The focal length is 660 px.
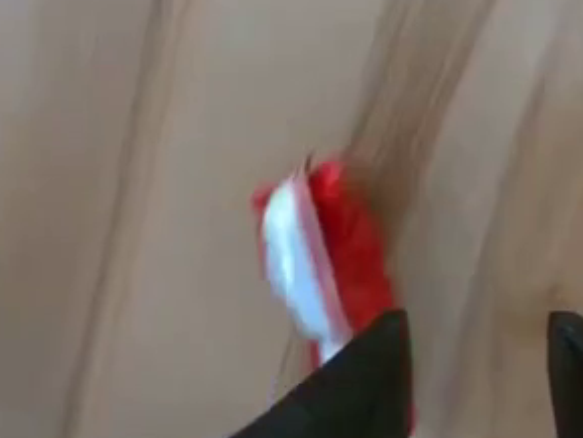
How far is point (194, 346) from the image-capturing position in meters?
0.191

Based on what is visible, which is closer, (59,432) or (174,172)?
(174,172)

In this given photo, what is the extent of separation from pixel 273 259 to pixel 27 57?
0.272 ft

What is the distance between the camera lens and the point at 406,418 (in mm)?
93

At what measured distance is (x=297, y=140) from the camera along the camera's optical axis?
175mm

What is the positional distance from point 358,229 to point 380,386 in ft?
0.291

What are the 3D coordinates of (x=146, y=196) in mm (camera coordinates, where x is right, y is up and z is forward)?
(-37, 6, 185)

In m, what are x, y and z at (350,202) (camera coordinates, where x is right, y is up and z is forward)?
(0.015, 0.004, 0.162)

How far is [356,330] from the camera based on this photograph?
16.2 centimetres

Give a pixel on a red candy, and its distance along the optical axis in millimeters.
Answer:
(325,277), 158 millimeters

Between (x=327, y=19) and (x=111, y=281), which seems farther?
(x=111, y=281)

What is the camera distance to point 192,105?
0.178m

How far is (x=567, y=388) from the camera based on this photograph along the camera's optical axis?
8.8 centimetres

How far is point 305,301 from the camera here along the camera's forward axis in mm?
160

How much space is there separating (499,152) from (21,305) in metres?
0.138

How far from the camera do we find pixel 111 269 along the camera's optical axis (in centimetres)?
19.1

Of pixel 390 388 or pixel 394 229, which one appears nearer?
pixel 390 388

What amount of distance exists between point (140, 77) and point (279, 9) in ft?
0.132
